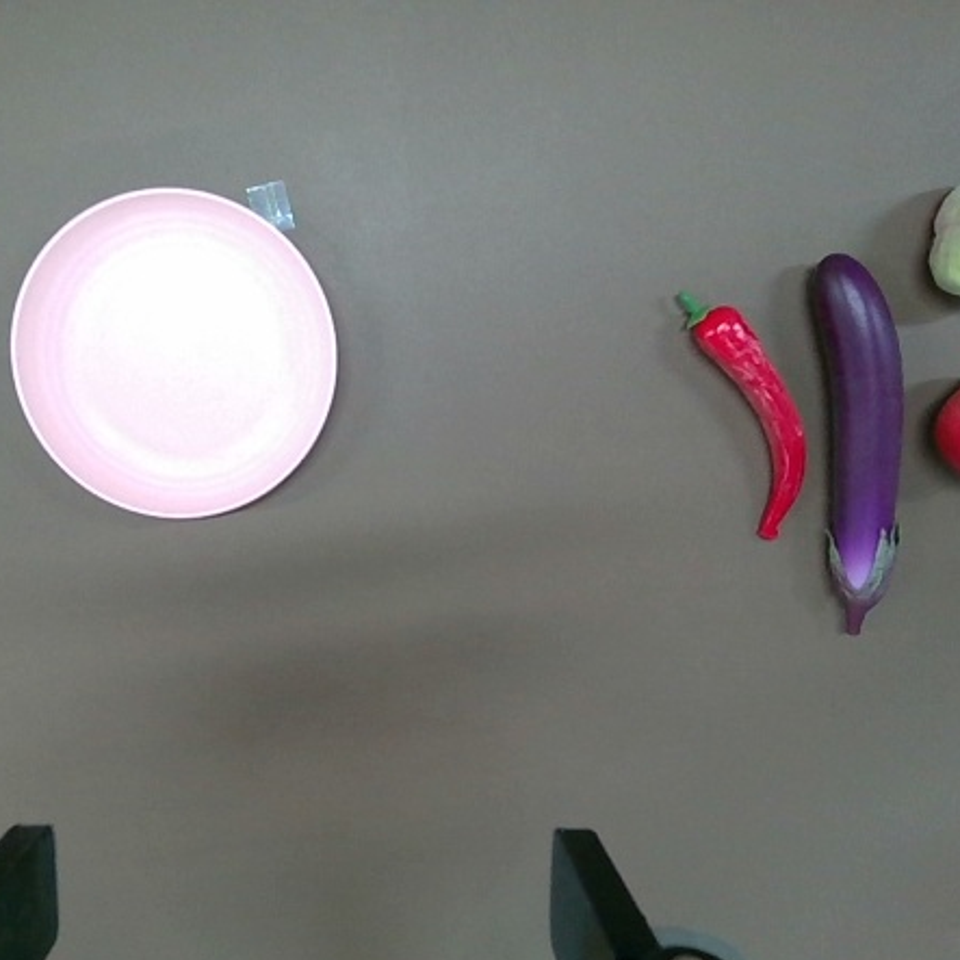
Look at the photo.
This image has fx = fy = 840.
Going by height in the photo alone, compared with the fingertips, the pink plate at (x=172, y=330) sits higher.
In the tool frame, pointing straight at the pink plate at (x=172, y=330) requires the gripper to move up.
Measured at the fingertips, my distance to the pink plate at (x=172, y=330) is 415mm.
